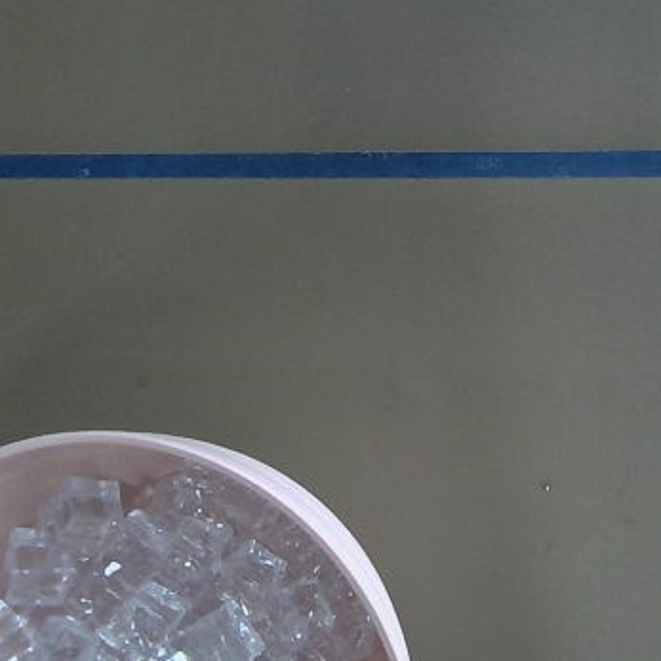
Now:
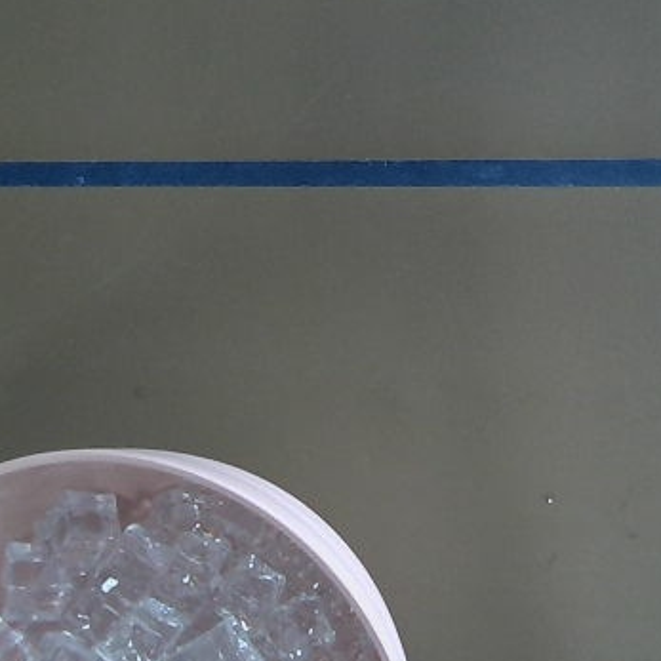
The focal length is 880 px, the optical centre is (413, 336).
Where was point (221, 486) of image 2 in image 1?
[223, 467]
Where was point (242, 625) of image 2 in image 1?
[243, 609]
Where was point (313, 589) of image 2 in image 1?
[313, 573]
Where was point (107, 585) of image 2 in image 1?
[110, 570]
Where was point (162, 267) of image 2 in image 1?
[165, 258]
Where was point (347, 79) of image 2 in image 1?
[348, 72]
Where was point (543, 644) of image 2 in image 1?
[541, 631]
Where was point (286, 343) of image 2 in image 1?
[287, 333]
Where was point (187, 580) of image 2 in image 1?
[189, 564]
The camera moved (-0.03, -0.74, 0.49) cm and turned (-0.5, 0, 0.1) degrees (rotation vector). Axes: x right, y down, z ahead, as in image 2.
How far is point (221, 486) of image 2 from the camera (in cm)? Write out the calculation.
Match in image 1: (223, 467)
Lens distortion: small
With the camera's turn undone = (223, 467) rotated by (0.5, 0, -0.1) degrees = (223, 459)
Disparity in y = 459 - 486 = -27 px
Pixels from centre = 459 - 336 = 123 px
Depth = (focal length · move down - pixels from centre · move ahead) / disparity = (880 · (-0.74) - 123 · 0.49) / (-27) = (-651.2 - 60.27) / (-27) = -711.47 / (-27) = 26.4 cm
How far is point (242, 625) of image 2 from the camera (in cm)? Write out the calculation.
Match in image 1: (243, 609)
Lens distortion: small
With the camera's turn undone = (243, 609) rotated by (0.5, 0, -0.1) degrees = (244, 601)
Disparity in y = 601 - 625 = -24 px
Pixels from centre = 601 - 336 = 265 px
Depth = (focal length · move down - pixels from centre · move ahead) / disparity = (880 · (-0.74) - 265 · 0.49) / (-24) = (-651.2 - 129.85) / (-24) = -781.05 / (-24) = 32.5 cm
